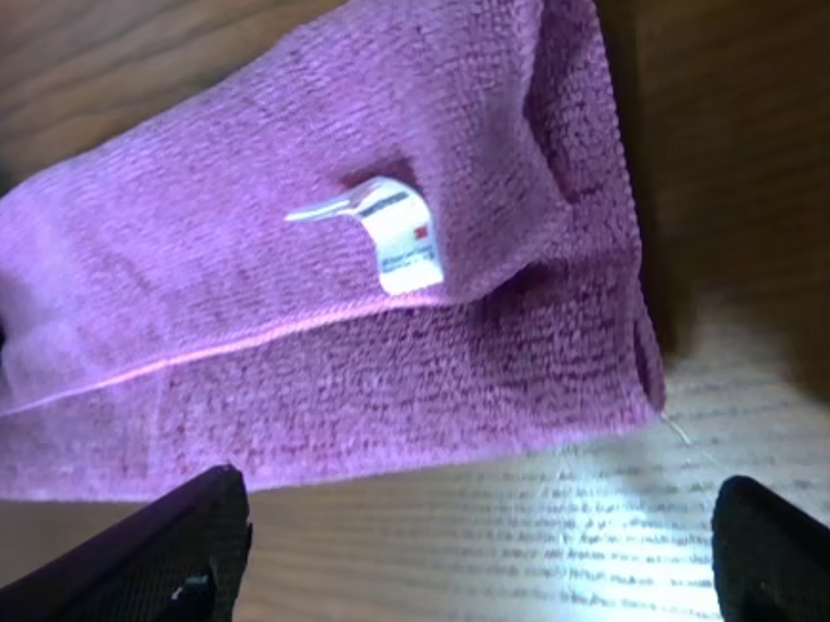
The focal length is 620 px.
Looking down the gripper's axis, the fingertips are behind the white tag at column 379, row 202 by 49 mm.
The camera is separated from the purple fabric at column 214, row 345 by 168 mm.
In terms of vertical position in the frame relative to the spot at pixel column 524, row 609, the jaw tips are further up.
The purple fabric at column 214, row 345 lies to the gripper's left.
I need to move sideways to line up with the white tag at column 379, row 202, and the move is 20 mm left.
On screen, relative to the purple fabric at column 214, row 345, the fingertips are lower.
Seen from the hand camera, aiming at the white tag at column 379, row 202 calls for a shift up.
